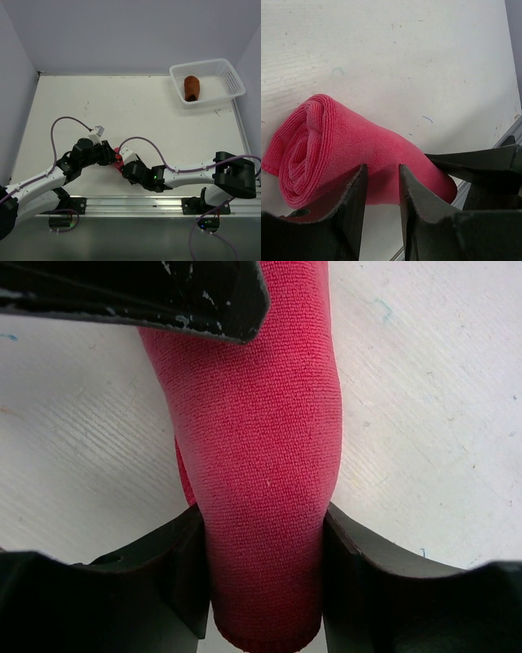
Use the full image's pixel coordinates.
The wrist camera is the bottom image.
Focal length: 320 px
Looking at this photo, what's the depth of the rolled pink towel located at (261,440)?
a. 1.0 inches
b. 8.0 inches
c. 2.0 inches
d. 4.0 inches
d.

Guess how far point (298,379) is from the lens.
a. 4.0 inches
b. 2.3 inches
a.

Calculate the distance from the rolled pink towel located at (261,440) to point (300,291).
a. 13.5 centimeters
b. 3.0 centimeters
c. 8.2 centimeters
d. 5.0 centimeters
d.

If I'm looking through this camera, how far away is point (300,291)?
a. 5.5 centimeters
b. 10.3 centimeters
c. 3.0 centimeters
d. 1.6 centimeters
b.

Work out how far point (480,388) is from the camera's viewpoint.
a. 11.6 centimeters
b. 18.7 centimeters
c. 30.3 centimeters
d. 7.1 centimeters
b.

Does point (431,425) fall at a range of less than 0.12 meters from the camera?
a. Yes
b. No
b.

